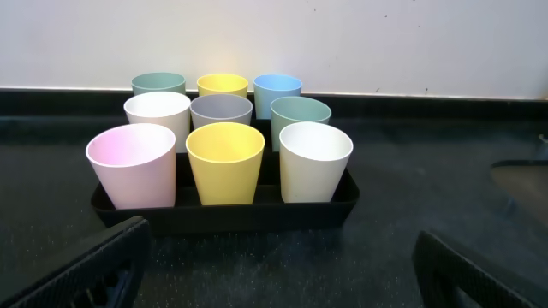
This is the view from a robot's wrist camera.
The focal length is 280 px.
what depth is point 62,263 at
6.7 centimetres

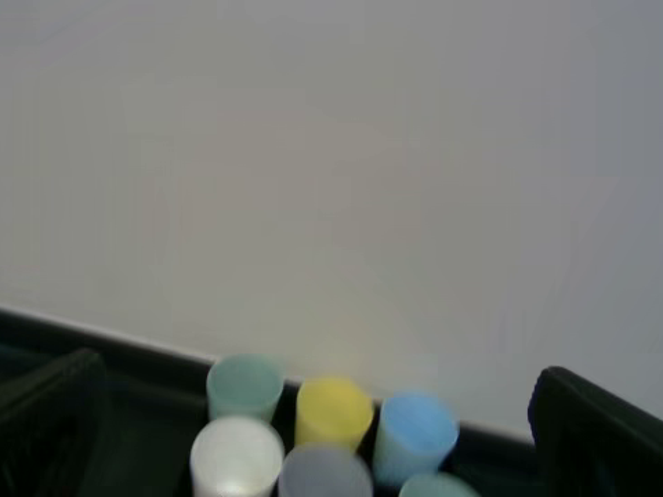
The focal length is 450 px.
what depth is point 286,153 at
41.3 centimetres

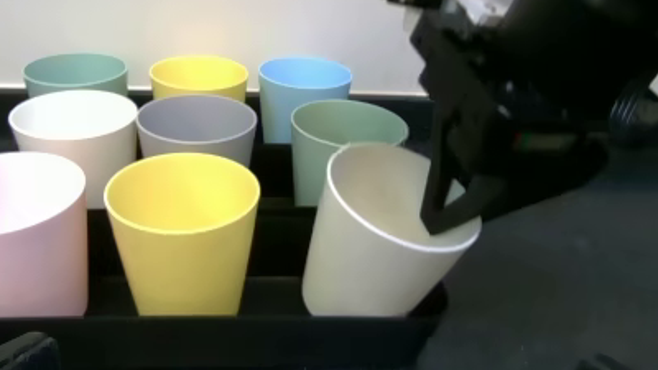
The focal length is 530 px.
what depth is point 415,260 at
23.7 centimetres

